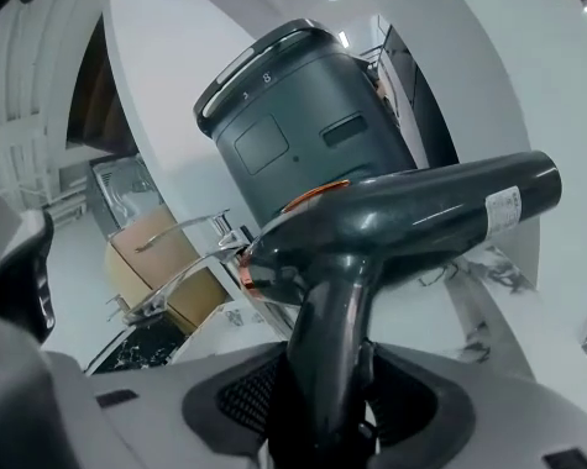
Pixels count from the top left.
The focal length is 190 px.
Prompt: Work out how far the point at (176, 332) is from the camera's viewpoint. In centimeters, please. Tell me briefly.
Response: Relative to the camera, the point at (176, 332) sits at a depth of 63.2cm.

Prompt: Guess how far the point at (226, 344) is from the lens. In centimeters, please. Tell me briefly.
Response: From the viewpoint of this photo, the point at (226, 344) is 29.1cm away.

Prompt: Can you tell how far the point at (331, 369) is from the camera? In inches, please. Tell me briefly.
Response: The point at (331, 369) is at a depth of 2.9in.

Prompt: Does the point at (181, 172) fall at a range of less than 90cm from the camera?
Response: Yep.

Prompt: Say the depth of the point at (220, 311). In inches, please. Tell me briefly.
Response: The camera sees the point at (220, 311) at a depth of 13.5in.

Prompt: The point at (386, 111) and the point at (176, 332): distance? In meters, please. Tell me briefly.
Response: Measured in 3D, the distance from the point at (386, 111) to the point at (176, 332) is 1.032m.

